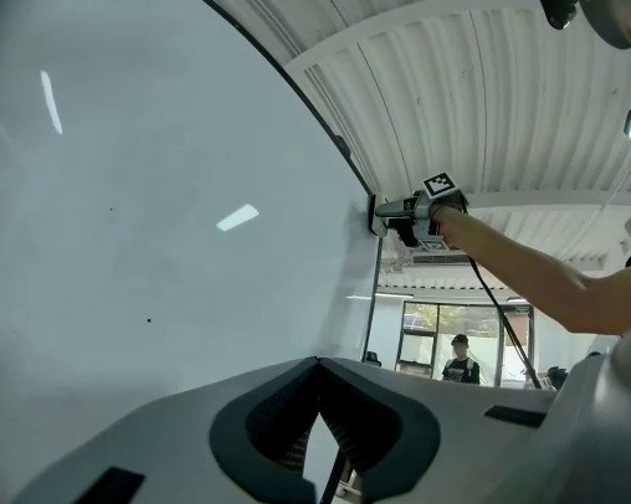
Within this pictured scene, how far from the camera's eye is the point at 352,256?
1.325 feet

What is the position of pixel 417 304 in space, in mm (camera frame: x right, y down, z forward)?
(2905, 1490, 4810)

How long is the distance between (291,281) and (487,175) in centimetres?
222.5

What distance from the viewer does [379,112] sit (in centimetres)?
128.8

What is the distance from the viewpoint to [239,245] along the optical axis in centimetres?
20.7

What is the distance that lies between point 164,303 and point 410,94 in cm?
174.9

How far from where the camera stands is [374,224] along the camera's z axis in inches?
17.73

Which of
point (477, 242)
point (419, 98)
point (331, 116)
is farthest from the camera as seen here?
point (331, 116)

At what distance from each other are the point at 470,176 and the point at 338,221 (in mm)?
2007

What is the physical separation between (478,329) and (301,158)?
5.843 metres

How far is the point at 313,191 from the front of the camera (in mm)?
319

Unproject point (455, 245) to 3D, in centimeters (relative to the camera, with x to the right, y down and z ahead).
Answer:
(26.6, -1.5, 30.9)

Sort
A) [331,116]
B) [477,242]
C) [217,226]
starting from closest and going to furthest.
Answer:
[217,226] < [477,242] < [331,116]

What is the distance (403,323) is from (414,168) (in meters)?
4.412

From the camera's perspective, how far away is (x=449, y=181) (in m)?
0.320

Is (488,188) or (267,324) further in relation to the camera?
(488,188)

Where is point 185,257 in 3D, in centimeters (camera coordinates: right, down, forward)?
(-12.5, 0.5, 16.2)

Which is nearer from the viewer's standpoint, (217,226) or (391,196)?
(217,226)

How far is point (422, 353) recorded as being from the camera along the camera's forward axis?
13.656ft

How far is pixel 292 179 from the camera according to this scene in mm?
281

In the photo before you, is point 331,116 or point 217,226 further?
point 331,116

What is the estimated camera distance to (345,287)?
1.227 feet

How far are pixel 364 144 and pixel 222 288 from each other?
6.088 ft
